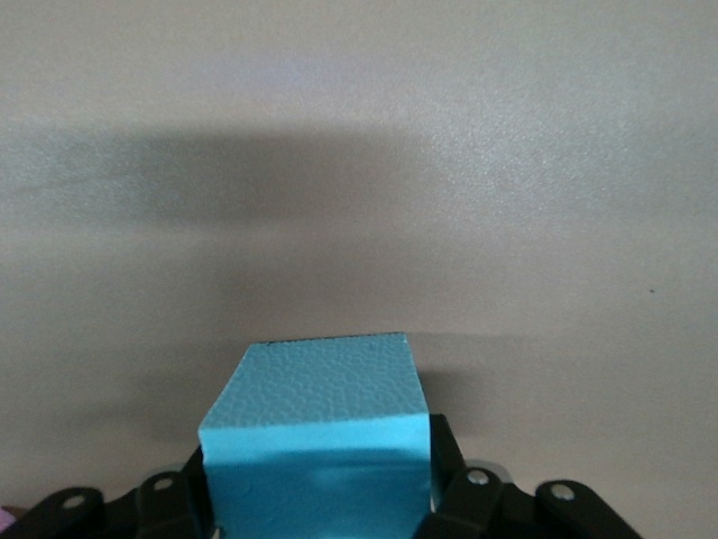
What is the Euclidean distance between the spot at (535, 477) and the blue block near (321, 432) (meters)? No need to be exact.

Roughly 0.12m.

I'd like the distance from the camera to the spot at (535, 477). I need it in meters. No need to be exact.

Roughly 0.18m.

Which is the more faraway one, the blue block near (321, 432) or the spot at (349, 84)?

The spot at (349, 84).

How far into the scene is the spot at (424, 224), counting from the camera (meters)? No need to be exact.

Roughly 0.16m.

